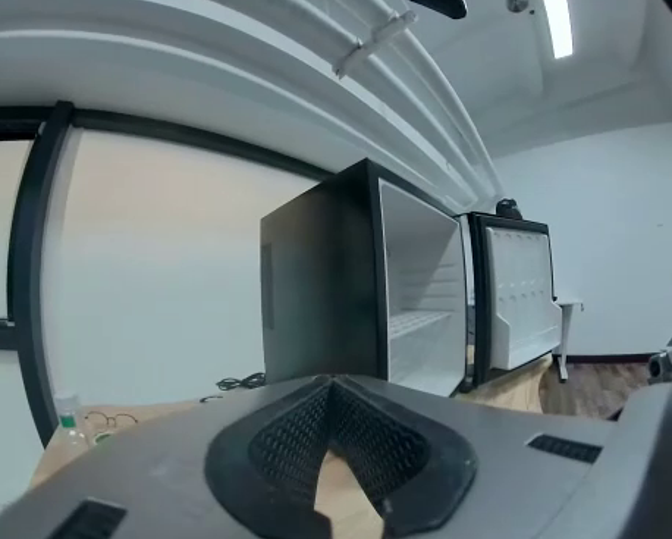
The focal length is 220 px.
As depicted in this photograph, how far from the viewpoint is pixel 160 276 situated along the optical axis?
724mm

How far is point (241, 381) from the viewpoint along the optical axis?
61.9cm

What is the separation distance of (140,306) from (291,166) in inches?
39.73

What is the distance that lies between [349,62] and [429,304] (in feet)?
3.290

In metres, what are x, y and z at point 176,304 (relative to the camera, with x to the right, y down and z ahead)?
(-0.627, 0.141, 0.754)

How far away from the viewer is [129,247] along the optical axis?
651 mm

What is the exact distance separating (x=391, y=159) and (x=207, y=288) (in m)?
1.350

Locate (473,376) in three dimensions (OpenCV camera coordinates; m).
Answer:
(0.372, 0.290, 0.517)

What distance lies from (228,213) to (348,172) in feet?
2.691

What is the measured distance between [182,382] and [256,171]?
3.419 feet

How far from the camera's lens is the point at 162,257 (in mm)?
733

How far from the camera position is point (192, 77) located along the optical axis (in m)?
0.557

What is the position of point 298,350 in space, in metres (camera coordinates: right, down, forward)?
(-0.069, 0.151, 0.396)

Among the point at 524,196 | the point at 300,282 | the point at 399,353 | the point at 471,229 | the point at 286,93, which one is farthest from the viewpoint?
the point at 524,196

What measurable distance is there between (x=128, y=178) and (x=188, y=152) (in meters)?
0.291

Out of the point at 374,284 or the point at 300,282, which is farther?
the point at 300,282

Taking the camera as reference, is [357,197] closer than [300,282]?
Yes

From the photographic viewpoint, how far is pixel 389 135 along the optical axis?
4.338 feet

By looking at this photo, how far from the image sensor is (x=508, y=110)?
6.845 ft

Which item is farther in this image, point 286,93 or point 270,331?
point 286,93

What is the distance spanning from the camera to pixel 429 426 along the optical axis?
6.2 cm

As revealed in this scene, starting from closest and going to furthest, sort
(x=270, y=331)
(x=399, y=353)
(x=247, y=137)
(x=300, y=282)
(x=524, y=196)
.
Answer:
1. (x=300, y=282)
2. (x=270, y=331)
3. (x=399, y=353)
4. (x=247, y=137)
5. (x=524, y=196)

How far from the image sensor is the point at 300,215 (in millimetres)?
395
